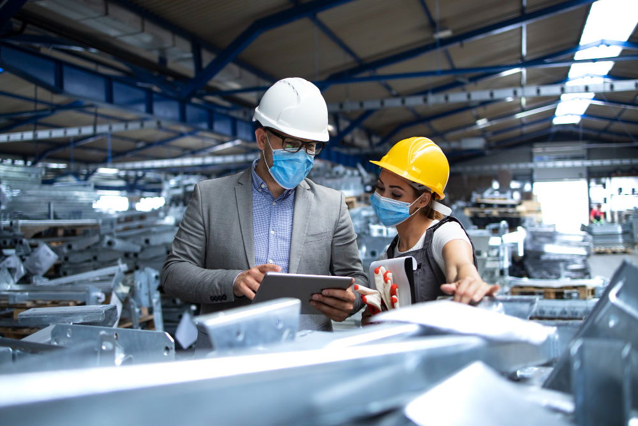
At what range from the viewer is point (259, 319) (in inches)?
27.6

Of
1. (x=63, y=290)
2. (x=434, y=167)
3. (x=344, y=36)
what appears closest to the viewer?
(x=434, y=167)

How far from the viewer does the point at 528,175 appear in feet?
75.4

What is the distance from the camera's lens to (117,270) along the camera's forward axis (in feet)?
15.0

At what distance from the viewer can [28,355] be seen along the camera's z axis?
1005 millimetres

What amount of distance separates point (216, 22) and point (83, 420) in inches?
267

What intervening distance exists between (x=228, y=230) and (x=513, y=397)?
1452mm

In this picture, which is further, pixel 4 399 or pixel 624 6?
pixel 624 6

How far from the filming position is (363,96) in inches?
461

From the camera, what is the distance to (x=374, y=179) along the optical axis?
1308cm

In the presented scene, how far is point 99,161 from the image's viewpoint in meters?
18.0

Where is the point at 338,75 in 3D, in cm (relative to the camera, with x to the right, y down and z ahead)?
(41, -286, 976)

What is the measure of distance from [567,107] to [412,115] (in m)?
6.76

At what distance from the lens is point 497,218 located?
11.8 m

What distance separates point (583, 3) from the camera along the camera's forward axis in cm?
775

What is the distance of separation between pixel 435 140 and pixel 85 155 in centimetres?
1316

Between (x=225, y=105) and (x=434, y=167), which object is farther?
(x=225, y=105)

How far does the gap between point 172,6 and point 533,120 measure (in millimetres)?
17675

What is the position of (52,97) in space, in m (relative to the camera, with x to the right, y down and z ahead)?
(-5.56, -2.41, 9.77)

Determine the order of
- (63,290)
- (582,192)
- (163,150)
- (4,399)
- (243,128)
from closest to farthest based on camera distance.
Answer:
(4,399), (63,290), (243,128), (163,150), (582,192)

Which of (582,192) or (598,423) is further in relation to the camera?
(582,192)

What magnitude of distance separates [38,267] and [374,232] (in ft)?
13.2

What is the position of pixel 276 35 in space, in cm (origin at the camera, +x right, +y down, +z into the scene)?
(-66, -277, 730)
